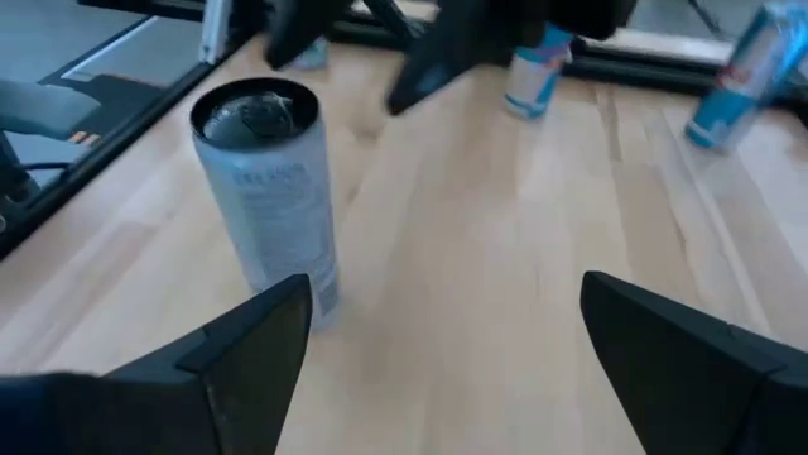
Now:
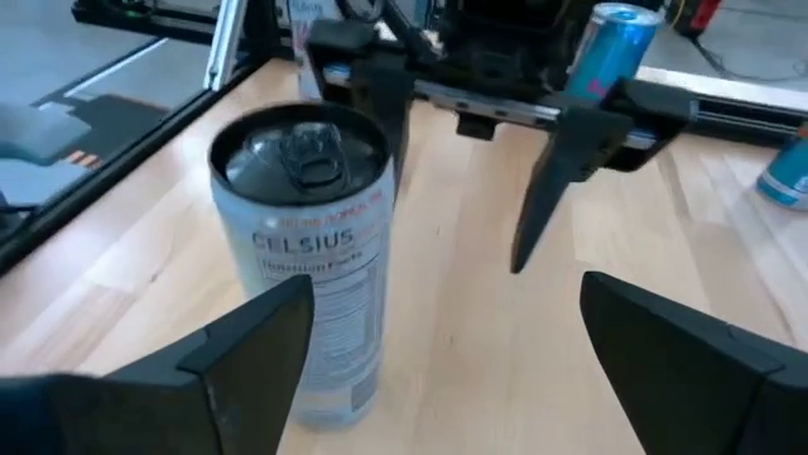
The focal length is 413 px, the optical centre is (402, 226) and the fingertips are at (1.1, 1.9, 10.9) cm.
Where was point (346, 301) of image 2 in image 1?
[304, 219]
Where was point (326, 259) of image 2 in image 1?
[285, 188]
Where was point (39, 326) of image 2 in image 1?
[85, 252]
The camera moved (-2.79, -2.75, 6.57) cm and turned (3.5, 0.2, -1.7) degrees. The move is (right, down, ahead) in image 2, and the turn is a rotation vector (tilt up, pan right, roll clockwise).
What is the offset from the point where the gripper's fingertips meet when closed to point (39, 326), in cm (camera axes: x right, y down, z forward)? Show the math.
Same point in image 1: (85, 252)
Lens distortion: small
Without the rotation = (85, 252) rotated by (-3.5, -0.2, 1.7) degrees = (80, 268)
Disparity in y = 268 - 326 = -58 px
Pixels from centre = 268 - 226 = 42 px
Depth = (focal length · move down - pixels from centre · move ahead) / disparity = (413 · (-2.75) - 42 · 6.57) / (-58) = (-1135.75 - 275.94) / (-58) = -1411.69 / (-58) = 24.3 cm
Right of the camera ≈ -21.6 cm
Down from the camera ≈ 6.0 cm
From the fingertips = (right, down, depth) - fingertips = (-21.6, 6.0, 24.3) - (1.1, 1.9, 10.9) = (-22.7, 4.1, 13.4) cm
Is that point where the fingertips would close? no
